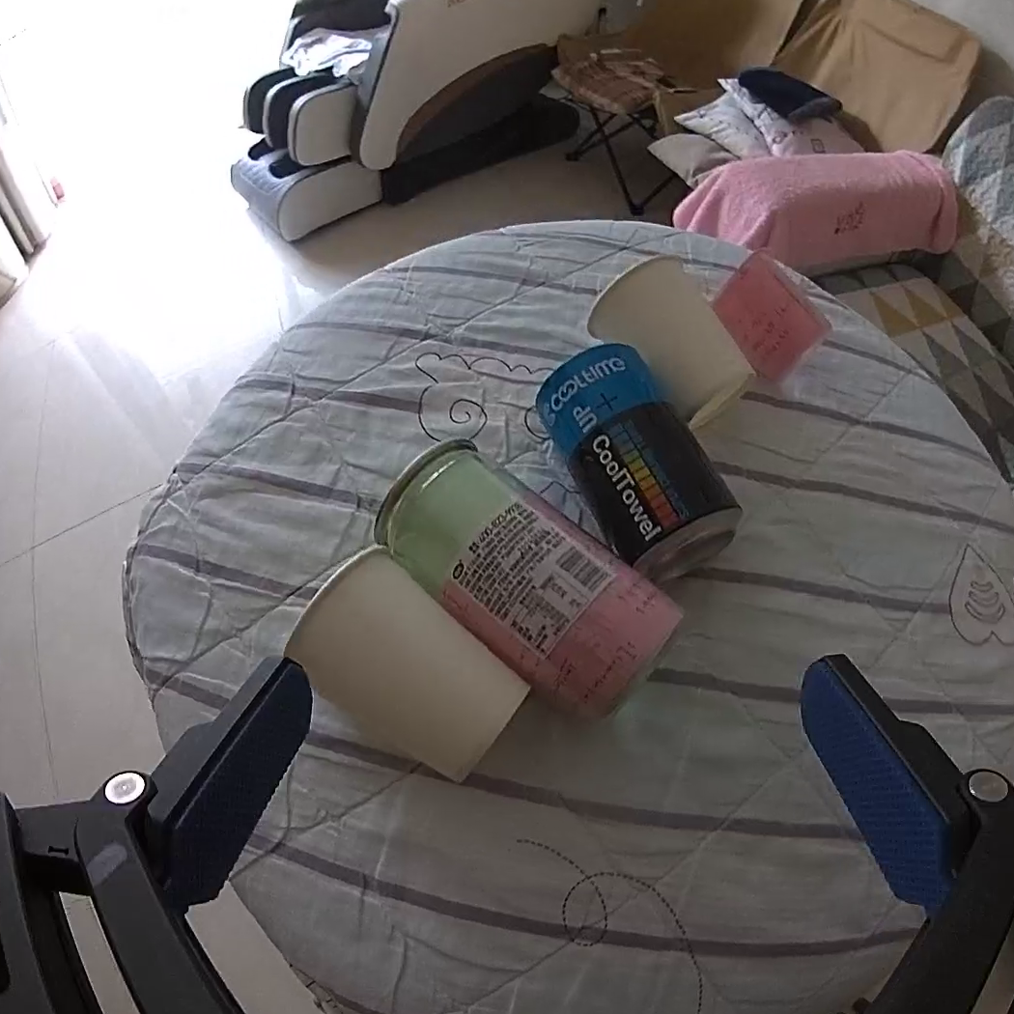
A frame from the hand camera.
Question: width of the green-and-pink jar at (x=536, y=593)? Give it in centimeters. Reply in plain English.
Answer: From the image, the width of the green-and-pink jar at (x=536, y=593) is estimated at 6.2 centimeters.

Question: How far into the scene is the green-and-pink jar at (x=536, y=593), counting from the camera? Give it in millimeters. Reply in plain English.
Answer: Relative to the camera, the green-and-pink jar at (x=536, y=593) sits at a depth of 232 millimeters.

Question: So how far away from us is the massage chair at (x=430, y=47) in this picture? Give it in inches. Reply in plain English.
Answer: The massage chair at (x=430, y=47) is at a depth of 49.0 inches.

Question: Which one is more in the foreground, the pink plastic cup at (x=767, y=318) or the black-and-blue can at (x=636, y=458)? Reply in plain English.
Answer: Weighing the pink plastic cup at (x=767, y=318) against the black-and-blue can at (x=636, y=458) for camera distance, the nearer is the black-and-blue can.

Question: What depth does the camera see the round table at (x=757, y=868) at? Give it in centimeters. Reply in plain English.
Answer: The depth of the round table at (x=757, y=868) is 22.6 centimeters.

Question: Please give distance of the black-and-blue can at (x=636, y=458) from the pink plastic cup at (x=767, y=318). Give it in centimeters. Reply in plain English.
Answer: Going straight from the black-and-blue can at (x=636, y=458) to the pink plastic cup at (x=767, y=318) covers 14.9 centimeters.

